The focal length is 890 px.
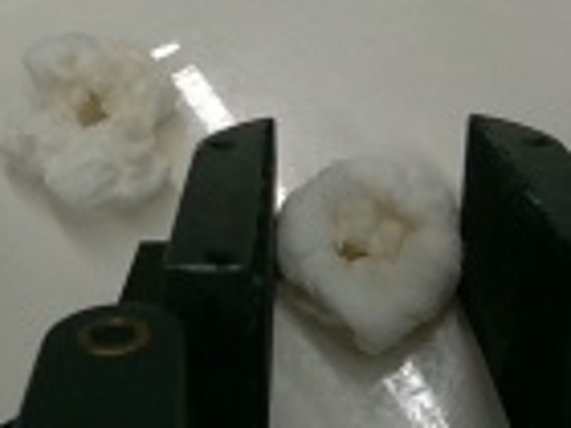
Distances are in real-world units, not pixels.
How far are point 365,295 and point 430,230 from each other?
1.2 cm

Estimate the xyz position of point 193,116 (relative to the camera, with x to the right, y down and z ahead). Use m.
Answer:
(-0.013, -0.014, 0.126)

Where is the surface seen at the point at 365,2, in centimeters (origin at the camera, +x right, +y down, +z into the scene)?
(1.2, -3.2, 13.3)

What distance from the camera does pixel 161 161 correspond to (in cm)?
11.7

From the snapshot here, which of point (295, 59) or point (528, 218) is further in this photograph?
point (295, 59)

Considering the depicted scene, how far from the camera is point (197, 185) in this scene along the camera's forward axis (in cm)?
8.5

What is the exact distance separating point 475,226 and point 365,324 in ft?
0.063

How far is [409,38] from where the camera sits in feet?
0.425

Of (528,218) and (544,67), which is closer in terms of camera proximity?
(528,218)

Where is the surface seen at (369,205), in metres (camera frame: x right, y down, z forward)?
(0.008, -0.001, 0.090)

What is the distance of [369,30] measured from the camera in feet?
0.429

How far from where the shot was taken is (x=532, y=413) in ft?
0.256

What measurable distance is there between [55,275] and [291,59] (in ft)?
0.148

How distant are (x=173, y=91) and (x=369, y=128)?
2.8 centimetres

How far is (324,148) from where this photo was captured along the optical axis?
0.123m

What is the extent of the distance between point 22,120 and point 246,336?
2.29 inches

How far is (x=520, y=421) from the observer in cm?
8.2

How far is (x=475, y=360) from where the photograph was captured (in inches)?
4.26

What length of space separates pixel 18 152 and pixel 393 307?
0.177ft

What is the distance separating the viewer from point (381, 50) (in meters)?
0.129
